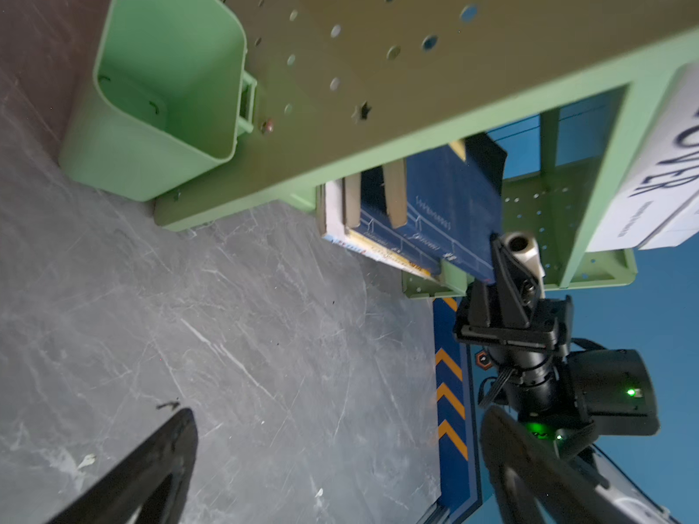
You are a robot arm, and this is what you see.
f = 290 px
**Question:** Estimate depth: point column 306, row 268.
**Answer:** I'd say 14.3 in.

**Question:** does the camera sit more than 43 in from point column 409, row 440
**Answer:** No.

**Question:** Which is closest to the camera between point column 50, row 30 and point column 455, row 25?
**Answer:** Point column 455, row 25 sits closer.

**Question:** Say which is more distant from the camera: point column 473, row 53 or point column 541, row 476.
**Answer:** Point column 473, row 53, by depth.

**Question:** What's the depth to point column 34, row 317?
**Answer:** Somewhere near 6.3 in.

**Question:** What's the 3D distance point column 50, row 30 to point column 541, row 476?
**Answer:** Around 12.5 in, point to point.

